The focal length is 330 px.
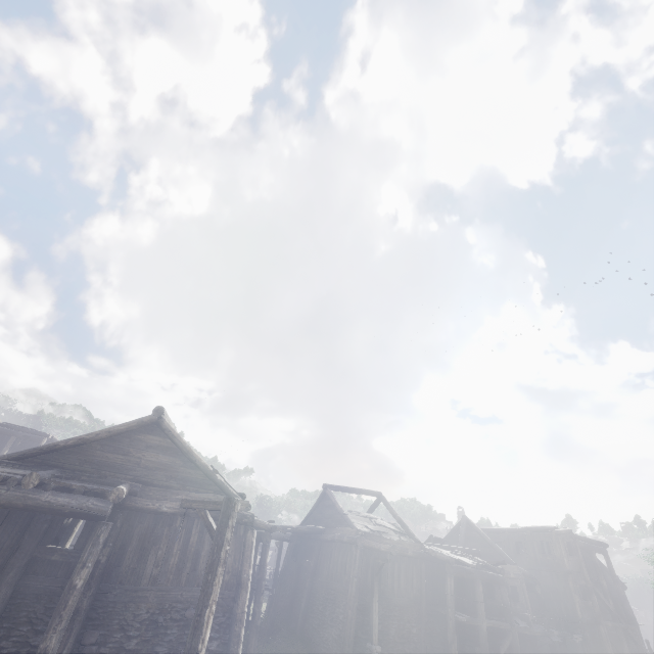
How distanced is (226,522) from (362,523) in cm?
1703

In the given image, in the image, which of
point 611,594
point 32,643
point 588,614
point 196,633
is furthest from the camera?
point 611,594

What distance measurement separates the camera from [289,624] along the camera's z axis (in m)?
21.6

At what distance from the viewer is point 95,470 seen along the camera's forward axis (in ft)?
39.0

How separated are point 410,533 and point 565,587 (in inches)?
563

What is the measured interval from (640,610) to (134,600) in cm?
8160

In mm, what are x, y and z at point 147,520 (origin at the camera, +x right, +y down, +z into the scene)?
(-6410, 6921, 11688)

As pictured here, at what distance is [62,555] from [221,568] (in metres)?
7.22

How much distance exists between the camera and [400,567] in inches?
790

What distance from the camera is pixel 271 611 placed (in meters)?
19.9

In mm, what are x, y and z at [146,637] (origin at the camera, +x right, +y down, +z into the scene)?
(-5606, 9640, 10164)

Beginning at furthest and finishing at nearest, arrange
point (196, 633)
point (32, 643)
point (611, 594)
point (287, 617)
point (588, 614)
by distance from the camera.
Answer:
1. point (611, 594)
2. point (588, 614)
3. point (287, 617)
4. point (32, 643)
5. point (196, 633)

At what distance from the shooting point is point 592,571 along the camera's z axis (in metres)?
30.0

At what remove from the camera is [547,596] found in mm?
25859

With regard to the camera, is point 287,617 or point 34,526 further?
point 287,617

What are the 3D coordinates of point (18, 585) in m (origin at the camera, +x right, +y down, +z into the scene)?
(-9.03, 7.56, 9.59)

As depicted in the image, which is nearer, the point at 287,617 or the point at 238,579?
the point at 238,579

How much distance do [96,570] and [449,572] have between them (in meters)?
18.3

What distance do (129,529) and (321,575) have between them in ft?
48.3

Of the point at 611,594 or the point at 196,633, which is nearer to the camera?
the point at 196,633

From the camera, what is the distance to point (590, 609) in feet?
81.0

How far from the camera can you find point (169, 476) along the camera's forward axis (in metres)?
12.7

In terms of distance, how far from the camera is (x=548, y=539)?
2727 centimetres
